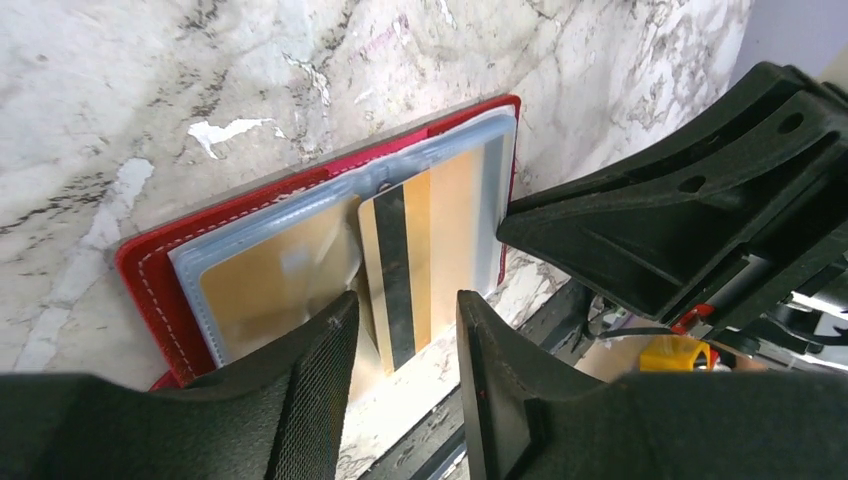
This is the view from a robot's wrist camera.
Input: What lateral correction lines the TCP up with the red card holder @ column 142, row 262? No need to be exact.
Output: Left by 59 mm.
